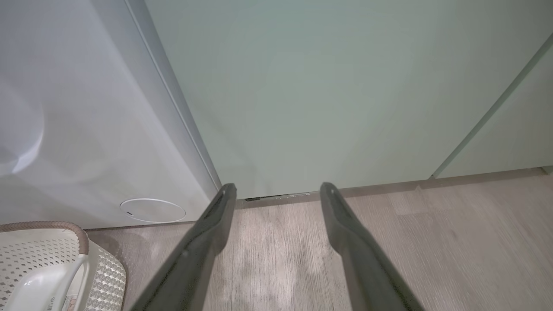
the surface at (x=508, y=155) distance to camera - 40.9 centimeters.
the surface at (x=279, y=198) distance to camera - 54.3 centimeters.
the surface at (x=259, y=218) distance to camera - 51.2 centimeters.
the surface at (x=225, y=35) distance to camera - 19.3 centimeters.
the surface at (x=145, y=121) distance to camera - 24.4 centimeters.
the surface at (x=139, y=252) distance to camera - 47.1 centimeters.
